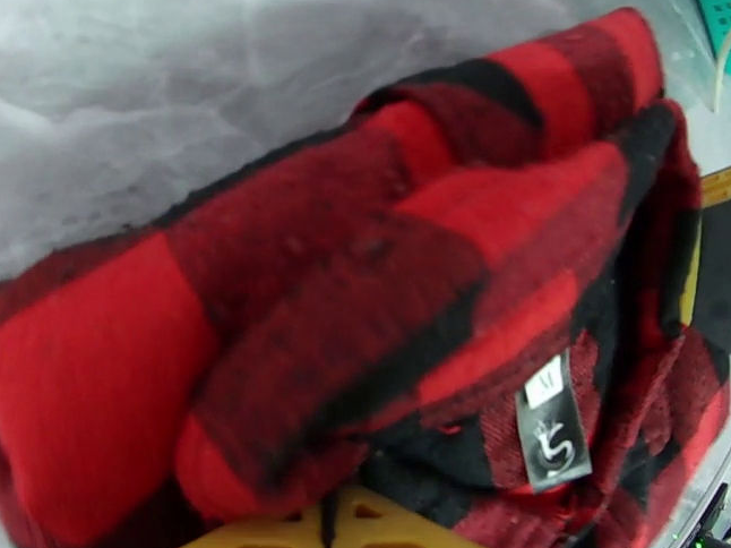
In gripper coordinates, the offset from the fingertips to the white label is 48 mm to the right, 14 mm up and 17 mm forward.
